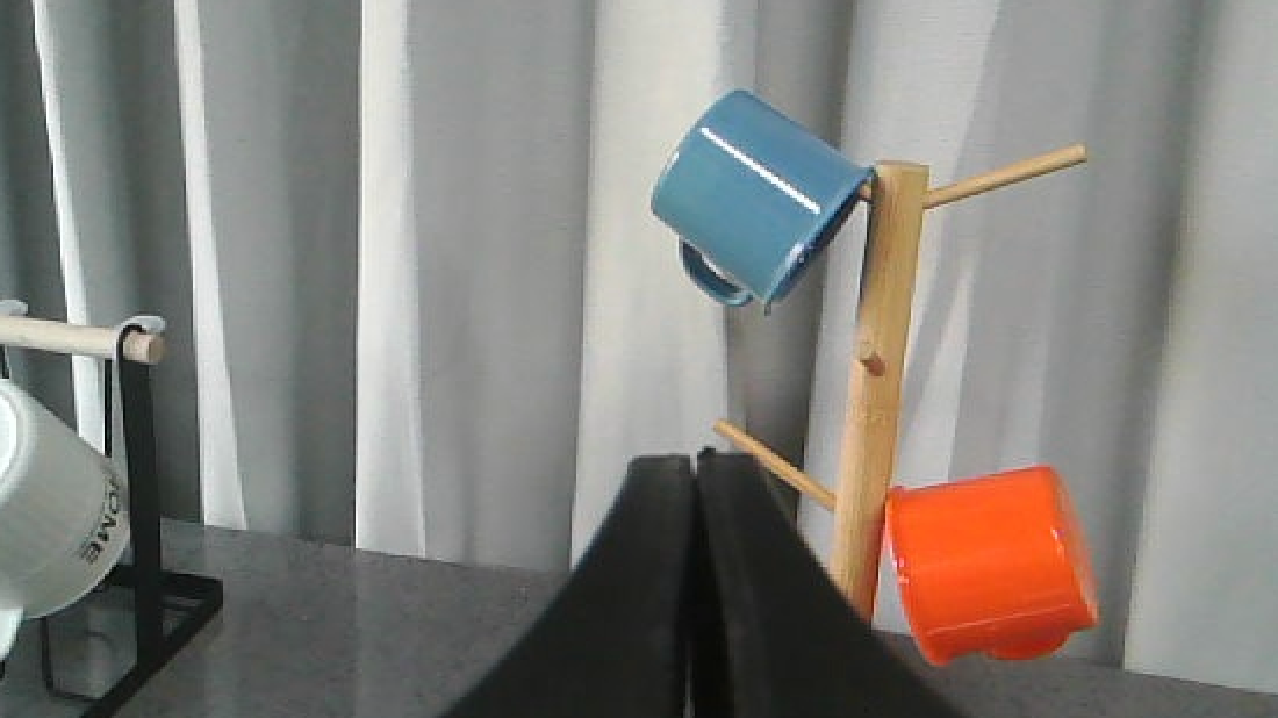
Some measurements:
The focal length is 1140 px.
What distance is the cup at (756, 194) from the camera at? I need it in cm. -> 44.2
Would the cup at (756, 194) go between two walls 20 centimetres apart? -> yes
